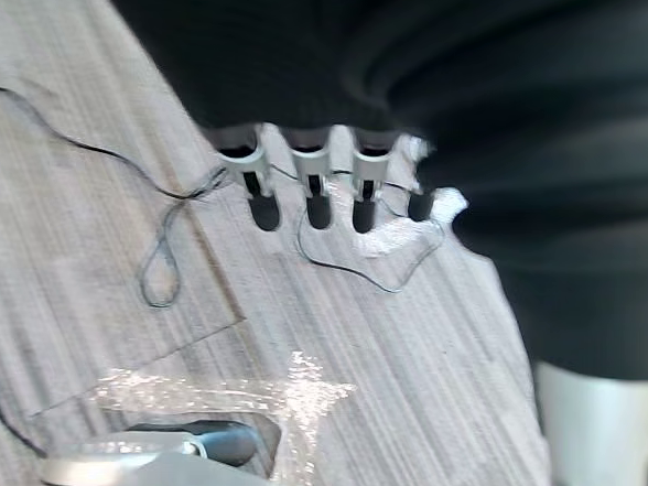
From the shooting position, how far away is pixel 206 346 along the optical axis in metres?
0.534

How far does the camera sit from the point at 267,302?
0.578 metres

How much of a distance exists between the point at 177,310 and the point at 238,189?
237mm

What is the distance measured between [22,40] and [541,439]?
1224mm

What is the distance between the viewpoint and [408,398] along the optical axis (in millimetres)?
580

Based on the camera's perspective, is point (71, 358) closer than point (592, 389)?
No

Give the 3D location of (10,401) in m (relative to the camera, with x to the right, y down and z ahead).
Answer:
(-0.419, 0.213, 0.452)

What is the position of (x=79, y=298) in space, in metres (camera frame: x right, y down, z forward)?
(-0.366, 0.084, 0.518)

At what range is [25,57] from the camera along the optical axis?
2.064ft

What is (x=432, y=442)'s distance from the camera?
56.7 centimetres

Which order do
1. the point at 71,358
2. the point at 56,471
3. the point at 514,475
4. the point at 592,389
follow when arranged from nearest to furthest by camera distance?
the point at 592,389 < the point at 56,471 < the point at 71,358 < the point at 514,475

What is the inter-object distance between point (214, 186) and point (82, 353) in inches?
12.88

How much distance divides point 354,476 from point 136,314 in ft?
1.427

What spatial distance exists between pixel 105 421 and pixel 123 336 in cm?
11.7

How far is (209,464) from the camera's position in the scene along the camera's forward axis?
0.241 metres

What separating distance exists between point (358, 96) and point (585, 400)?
0.078 metres

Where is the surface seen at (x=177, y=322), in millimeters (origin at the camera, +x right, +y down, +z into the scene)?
(-231, 127, 537)

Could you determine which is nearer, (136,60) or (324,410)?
(324,410)

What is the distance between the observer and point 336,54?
0.067m

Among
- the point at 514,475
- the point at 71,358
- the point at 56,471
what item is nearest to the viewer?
the point at 56,471

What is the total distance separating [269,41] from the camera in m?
0.068

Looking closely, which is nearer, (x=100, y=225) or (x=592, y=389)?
(x=592, y=389)

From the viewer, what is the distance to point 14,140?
0.576 m
